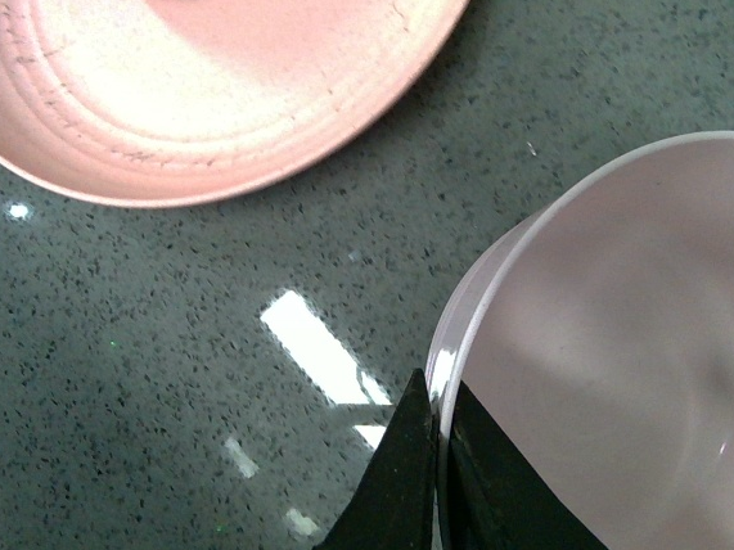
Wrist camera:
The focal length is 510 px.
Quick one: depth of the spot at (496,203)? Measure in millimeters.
Around 177 millimeters.
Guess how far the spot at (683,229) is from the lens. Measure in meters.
0.129 meters.
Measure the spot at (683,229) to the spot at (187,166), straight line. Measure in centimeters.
roughly 16.3 centimeters
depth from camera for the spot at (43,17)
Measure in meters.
About 0.212 meters.
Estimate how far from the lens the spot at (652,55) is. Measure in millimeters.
173 millimeters, roughly.
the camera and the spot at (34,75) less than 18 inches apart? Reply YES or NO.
YES
